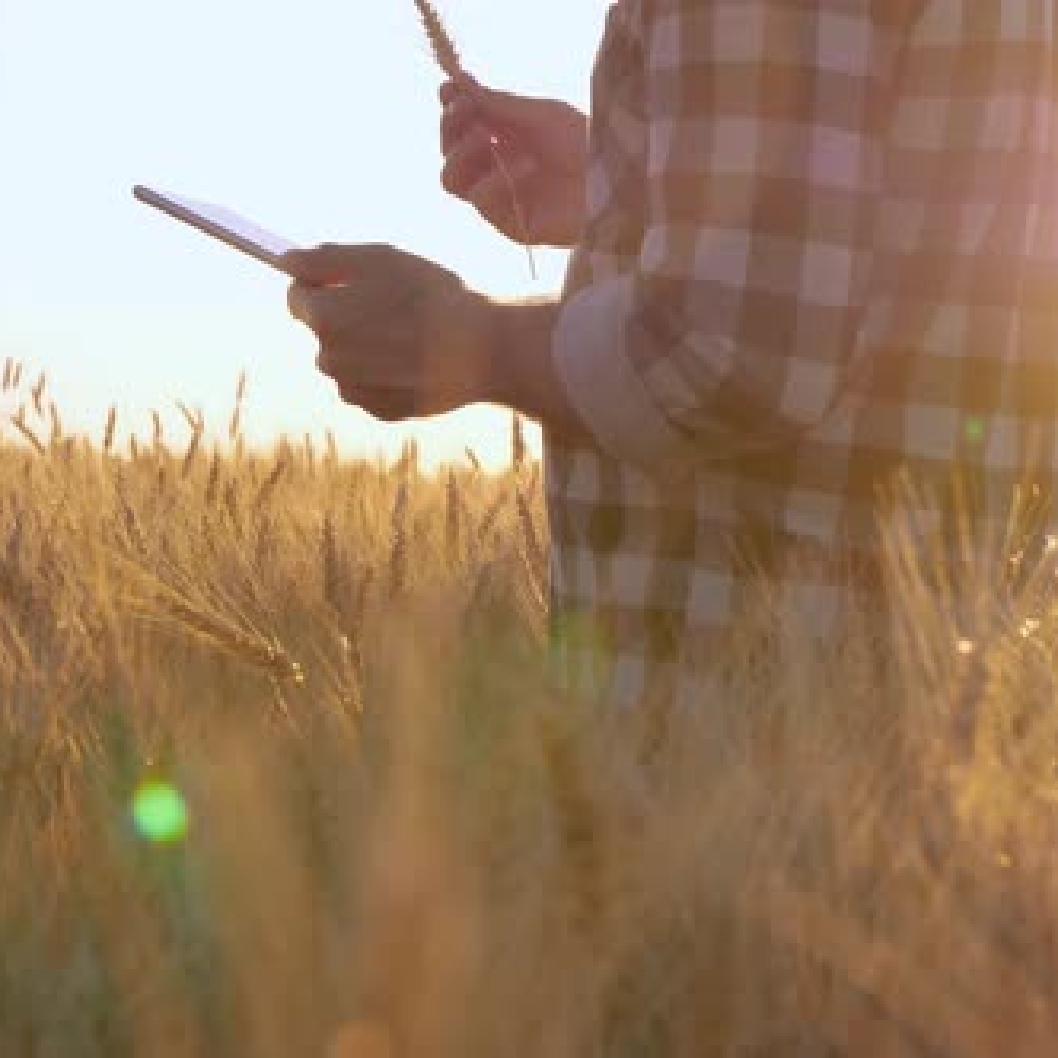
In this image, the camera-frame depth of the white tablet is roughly 2.0m.
